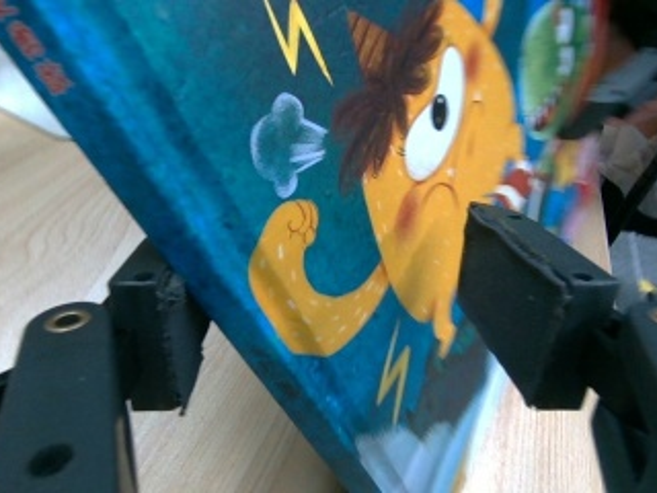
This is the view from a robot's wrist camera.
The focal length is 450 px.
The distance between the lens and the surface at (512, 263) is 3.3 inches.
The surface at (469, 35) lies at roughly 5.2 inches from the camera.
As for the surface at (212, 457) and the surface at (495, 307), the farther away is the surface at (212, 457).
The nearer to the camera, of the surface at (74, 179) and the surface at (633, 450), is the surface at (633, 450).
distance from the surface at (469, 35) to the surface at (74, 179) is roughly 8.2 inches
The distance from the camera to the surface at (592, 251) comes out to 11.8 inches.
